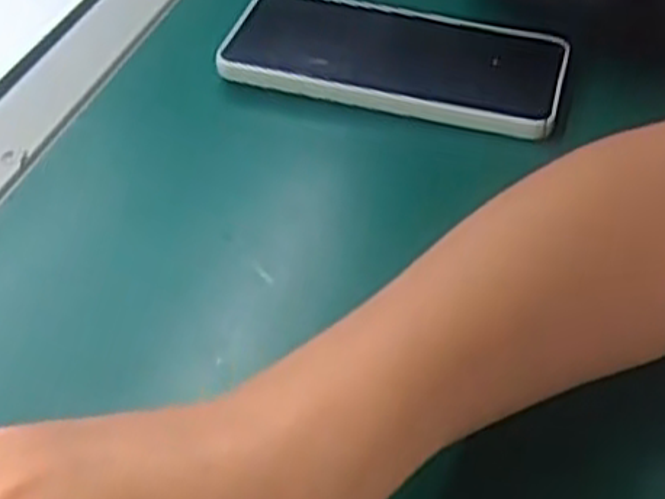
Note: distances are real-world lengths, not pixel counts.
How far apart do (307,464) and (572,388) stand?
0.114 metres

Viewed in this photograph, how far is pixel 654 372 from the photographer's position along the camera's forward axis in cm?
35.0

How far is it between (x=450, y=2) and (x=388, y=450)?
0.330 m

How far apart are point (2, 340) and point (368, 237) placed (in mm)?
156

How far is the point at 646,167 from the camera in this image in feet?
1.088

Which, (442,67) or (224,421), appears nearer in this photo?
(224,421)

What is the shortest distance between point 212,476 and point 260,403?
2.6 centimetres

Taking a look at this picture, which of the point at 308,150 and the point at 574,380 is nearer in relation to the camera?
the point at 574,380

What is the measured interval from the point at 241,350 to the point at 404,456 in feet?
0.431

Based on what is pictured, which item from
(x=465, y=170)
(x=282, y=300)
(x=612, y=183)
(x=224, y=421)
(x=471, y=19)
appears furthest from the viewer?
(x=471, y=19)

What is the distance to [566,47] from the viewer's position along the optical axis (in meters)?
0.517

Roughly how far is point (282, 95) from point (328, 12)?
70 millimetres

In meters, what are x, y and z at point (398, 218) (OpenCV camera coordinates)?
(0.029, -0.014, 0.456)

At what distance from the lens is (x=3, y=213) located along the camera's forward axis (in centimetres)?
43.5

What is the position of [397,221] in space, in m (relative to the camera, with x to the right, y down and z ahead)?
(0.029, -0.013, 0.455)

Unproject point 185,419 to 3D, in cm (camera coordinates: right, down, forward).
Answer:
(-3.7, 4.2, 25.8)

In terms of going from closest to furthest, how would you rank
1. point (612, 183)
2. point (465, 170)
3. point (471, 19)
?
point (612, 183)
point (465, 170)
point (471, 19)

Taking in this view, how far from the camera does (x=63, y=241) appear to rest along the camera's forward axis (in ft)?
1.407

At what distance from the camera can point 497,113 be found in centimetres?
47.5

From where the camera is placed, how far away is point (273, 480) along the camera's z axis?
0.248m

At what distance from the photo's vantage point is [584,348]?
321 millimetres

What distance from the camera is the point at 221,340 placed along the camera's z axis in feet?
1.281

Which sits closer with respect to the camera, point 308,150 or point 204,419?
point 204,419
